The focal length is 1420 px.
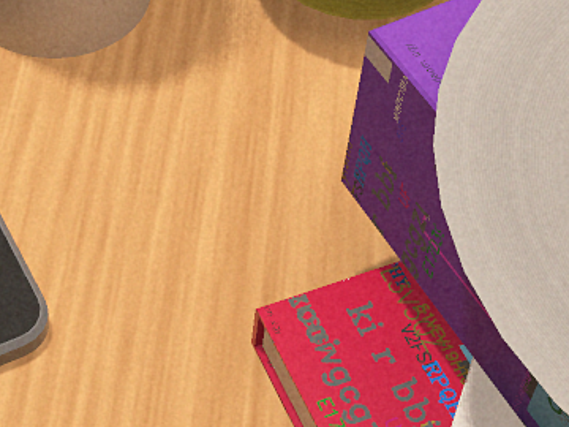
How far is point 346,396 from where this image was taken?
0.34 meters

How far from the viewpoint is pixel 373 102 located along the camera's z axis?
32.8 cm

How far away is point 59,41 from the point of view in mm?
416

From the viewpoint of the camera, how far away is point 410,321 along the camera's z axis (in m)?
0.36

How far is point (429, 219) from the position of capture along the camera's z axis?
0.33 metres
